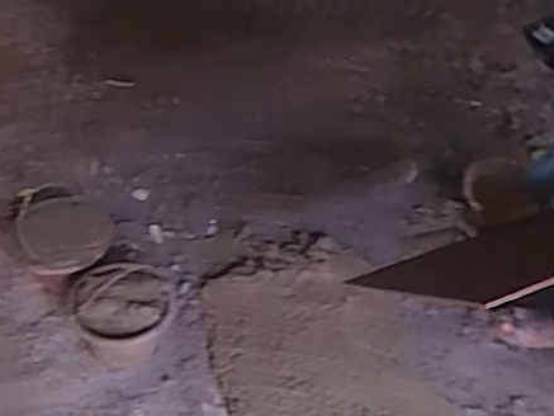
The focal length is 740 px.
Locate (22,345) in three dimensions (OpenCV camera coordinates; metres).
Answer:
(-0.632, 0.341, 1.810)

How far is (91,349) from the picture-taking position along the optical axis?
5.804ft

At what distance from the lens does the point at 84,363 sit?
1772mm

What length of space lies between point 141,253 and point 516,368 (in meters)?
1.068

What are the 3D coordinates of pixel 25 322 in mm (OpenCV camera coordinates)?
(-643, 294, 1868)

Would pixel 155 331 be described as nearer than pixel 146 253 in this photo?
Yes

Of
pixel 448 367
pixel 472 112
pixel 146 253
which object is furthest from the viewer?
pixel 472 112

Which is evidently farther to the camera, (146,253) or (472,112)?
(472,112)

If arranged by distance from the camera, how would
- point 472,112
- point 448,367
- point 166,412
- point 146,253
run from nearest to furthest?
1. point 166,412
2. point 448,367
3. point 146,253
4. point 472,112

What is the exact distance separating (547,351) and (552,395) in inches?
5.04

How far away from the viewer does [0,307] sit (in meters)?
1.902

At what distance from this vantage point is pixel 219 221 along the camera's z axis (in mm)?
2204

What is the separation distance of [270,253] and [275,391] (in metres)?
0.472

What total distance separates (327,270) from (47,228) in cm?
75.7

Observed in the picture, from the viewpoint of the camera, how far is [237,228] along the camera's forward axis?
7.197 feet

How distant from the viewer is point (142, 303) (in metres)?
1.744

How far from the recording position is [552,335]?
6.441ft

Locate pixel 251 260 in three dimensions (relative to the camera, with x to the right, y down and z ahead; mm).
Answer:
(-71, 147, 2057)

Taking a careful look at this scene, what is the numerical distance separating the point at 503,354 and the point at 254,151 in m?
1.039

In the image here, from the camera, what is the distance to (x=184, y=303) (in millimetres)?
1942

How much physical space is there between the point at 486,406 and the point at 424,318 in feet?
0.924

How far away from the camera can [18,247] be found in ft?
6.235

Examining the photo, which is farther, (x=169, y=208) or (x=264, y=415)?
(x=169, y=208)
